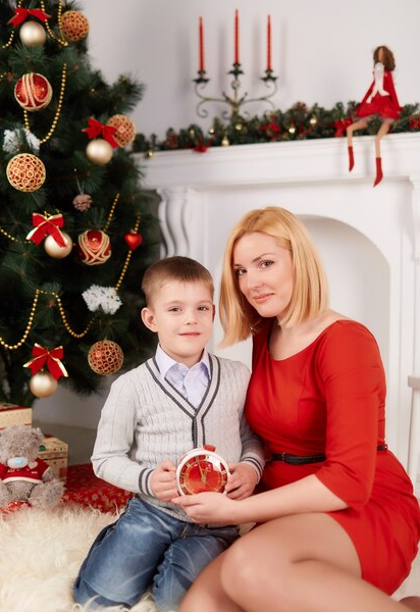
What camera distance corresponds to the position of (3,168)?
7.82 ft

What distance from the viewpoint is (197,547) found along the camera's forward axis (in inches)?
58.3

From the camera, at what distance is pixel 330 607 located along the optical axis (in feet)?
3.89

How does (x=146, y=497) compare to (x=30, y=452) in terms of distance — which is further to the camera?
(x=30, y=452)

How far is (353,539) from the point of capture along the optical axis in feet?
4.32

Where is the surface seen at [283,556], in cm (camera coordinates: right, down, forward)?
(13, 44, 123)

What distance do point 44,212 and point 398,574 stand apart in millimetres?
1639

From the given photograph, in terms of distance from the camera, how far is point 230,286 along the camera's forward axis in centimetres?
165

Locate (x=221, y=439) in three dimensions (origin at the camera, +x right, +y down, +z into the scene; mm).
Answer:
(27, 302, 1594)

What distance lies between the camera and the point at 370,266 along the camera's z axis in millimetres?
3037

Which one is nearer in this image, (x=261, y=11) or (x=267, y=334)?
(x=267, y=334)

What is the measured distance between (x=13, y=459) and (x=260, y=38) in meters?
2.07

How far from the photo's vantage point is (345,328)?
1.46 m

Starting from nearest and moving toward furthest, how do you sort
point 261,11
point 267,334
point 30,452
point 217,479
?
point 217,479 < point 267,334 < point 30,452 < point 261,11

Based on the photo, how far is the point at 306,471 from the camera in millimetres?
1510

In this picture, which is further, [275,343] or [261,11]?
[261,11]

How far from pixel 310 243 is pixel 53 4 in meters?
1.68

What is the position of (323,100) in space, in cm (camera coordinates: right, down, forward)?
(48, -87, 296)

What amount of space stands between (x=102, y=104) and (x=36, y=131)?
32 cm

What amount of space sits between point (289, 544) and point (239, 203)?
2.08m

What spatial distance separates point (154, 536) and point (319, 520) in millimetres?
384

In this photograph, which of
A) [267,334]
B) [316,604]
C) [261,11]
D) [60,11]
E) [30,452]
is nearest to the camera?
[316,604]

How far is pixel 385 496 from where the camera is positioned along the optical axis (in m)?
1.44
